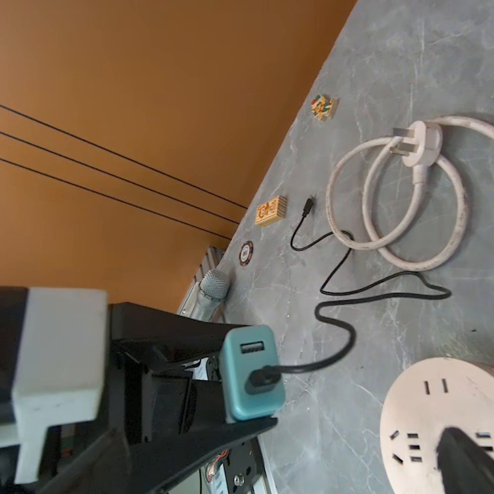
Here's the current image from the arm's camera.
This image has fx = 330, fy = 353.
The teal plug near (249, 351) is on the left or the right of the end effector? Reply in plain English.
Aligning the TCP with the teal plug near (249, 351) requires a shift to the left.
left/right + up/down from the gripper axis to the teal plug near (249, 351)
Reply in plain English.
To center the teal plug near (249, 351) on the tool axis, the gripper moves 0.015 m left and 0.031 m down.
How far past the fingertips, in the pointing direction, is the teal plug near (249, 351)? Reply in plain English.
To be level with the teal plug near (249, 351), the gripper must still advance 0.069 m.
